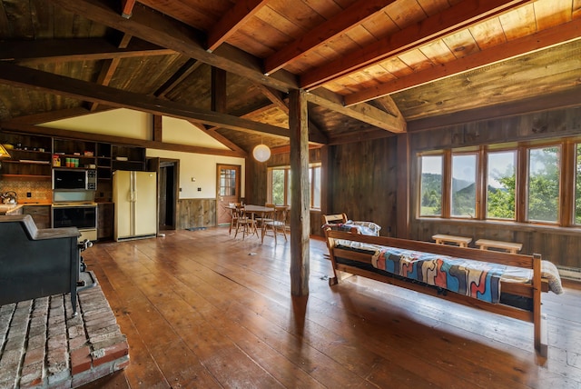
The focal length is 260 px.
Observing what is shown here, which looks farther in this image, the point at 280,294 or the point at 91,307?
the point at 280,294

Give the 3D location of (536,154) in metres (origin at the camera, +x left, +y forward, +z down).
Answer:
(-3.74, 3.92, -0.60)

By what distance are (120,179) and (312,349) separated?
5573 millimetres

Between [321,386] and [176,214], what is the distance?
22.5 ft

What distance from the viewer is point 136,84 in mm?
5543

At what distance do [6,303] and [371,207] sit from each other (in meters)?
5.38

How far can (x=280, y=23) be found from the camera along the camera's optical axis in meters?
2.05

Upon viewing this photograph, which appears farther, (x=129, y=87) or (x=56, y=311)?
(x=129, y=87)

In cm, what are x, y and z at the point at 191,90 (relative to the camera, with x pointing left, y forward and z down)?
(232, 602, -243)

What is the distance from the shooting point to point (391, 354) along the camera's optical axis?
1.83 metres

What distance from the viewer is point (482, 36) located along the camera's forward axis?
2311 mm

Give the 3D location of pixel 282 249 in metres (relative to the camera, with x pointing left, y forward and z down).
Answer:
(0.15, 5.04, 1.07)

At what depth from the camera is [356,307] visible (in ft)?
8.47

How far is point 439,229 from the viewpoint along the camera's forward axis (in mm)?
4734

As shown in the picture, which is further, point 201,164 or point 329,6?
point 201,164

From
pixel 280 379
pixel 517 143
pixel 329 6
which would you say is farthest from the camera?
pixel 517 143

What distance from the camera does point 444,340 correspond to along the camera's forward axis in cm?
202

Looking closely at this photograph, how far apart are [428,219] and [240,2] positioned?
464 cm

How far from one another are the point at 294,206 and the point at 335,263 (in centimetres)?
89

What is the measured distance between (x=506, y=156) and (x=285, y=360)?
4631 mm

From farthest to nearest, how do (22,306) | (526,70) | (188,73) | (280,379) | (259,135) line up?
(259,135) → (188,73) → (526,70) → (22,306) → (280,379)

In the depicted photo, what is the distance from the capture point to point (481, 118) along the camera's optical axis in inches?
162

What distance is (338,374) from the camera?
1628 mm
